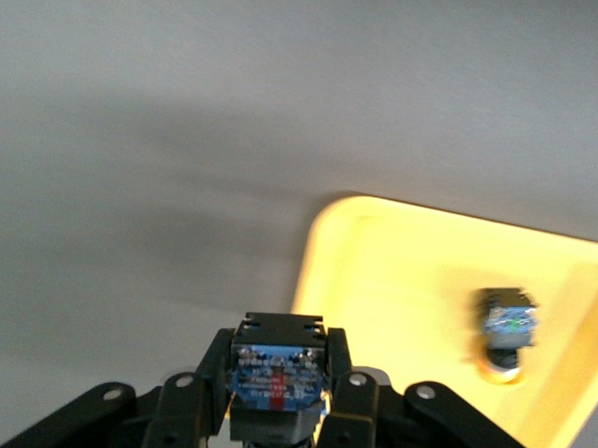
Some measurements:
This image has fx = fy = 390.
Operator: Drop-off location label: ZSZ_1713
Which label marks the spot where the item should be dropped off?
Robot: The drop-off location label is ZSZ_1713.
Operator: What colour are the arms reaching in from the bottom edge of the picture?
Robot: The arms at the bottom edge are black.
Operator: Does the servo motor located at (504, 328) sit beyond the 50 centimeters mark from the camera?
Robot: No.
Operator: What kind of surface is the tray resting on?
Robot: A smooth, plain grey surface
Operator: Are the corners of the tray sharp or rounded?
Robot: The tray's visible corner is rounded.
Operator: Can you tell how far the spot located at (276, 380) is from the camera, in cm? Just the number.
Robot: 12.7
